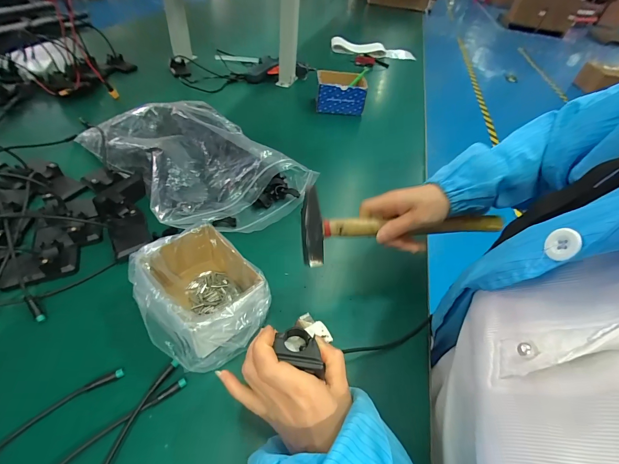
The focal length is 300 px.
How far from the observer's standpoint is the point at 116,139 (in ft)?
1.72

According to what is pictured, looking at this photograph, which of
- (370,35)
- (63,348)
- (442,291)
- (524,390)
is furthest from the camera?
(370,35)

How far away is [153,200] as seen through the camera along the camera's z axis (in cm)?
42.2

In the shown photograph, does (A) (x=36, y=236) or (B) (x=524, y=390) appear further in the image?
(A) (x=36, y=236)

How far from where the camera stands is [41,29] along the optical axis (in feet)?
3.48

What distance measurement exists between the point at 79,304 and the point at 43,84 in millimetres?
704

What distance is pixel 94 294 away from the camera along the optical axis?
0.37 m

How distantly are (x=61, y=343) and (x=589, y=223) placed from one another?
481 millimetres

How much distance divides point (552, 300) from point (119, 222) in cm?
49.5

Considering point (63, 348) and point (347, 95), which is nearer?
point (63, 348)

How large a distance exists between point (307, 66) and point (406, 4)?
159.9cm

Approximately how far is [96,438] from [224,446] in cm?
11.5

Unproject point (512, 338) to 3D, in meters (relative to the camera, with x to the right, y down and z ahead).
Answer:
(0.138, 0.072, 0.202)

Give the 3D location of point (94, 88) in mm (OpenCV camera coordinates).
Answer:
(-534, -356, 737)

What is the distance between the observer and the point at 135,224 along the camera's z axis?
1.433 ft

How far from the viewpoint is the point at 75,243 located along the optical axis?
0.41m

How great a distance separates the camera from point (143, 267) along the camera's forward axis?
317mm

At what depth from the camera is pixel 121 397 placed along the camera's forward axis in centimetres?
29.4

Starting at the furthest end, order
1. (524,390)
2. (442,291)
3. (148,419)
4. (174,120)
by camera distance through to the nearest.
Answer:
(174,120) > (442,291) > (148,419) > (524,390)

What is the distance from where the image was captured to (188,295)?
0.38m

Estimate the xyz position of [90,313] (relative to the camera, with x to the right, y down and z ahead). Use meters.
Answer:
(-0.261, 0.097, 0.353)

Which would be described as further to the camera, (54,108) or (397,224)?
(54,108)

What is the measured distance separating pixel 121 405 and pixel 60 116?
27.58 inches
